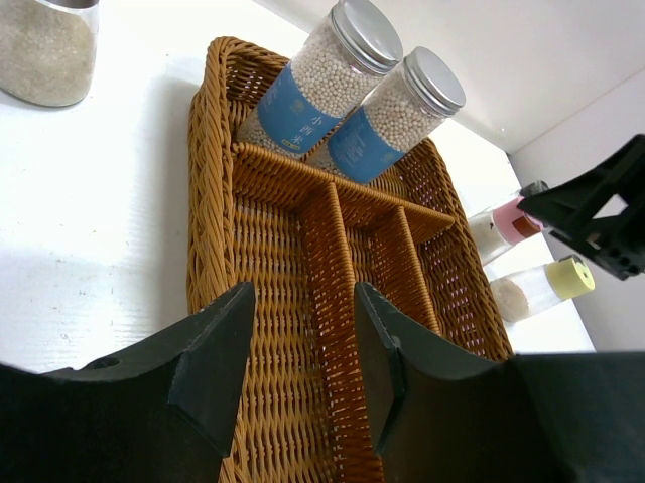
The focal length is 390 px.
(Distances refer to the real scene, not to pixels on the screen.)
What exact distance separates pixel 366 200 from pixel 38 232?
0.25m

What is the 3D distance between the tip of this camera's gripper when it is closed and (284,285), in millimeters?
165

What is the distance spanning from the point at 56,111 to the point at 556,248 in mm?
838

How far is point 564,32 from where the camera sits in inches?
24.62

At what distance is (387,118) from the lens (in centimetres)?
30.9

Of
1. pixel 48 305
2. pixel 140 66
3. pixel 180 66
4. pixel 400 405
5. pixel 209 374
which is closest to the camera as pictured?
pixel 400 405

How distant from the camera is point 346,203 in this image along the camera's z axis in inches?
13.96

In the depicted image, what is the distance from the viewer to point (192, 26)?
40.1cm

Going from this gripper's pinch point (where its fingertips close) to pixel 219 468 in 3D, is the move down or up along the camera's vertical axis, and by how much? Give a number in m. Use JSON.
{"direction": "down", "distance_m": 0.042}

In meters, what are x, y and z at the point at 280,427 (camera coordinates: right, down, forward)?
(-0.023, 0.118, 0.257)

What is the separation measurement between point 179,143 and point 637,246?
0.40 m

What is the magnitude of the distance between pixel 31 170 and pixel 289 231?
0.19m

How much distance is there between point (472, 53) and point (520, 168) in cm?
34.7

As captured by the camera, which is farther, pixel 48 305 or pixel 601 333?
pixel 601 333

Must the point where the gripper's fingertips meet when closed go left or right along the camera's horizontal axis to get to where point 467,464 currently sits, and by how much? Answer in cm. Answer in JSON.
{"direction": "right", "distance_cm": 2.4}

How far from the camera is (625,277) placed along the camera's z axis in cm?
37.1

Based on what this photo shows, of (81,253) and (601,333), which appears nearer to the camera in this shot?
(81,253)

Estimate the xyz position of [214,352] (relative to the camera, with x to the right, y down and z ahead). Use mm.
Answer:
(-25, 27, 99)

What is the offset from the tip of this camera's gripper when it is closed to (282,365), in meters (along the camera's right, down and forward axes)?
(-0.018, 0.067, 0.128)

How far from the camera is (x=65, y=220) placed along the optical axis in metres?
0.24

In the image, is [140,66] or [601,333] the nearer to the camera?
[140,66]

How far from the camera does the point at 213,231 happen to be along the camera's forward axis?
22.9 cm

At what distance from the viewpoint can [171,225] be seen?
28.5 cm

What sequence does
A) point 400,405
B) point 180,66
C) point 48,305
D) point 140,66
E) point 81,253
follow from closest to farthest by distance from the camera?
point 400,405
point 48,305
point 81,253
point 140,66
point 180,66

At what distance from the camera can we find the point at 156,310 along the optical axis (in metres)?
0.25

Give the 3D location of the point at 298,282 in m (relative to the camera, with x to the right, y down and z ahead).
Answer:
(-0.013, 0.029, 0.321)

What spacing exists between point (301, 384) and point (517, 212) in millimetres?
308
